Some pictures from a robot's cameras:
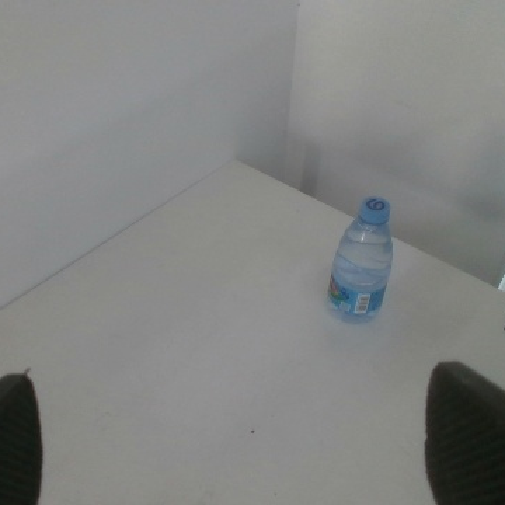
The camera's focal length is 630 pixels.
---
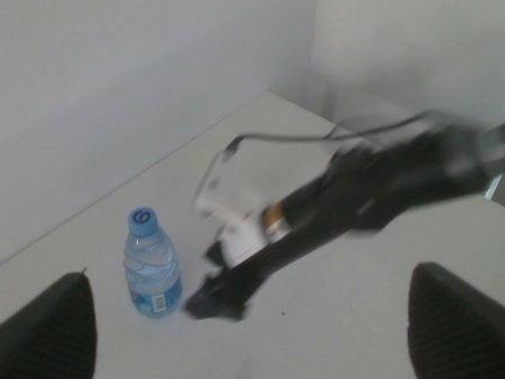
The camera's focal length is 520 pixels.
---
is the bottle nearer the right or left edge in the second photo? left
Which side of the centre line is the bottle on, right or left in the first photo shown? right
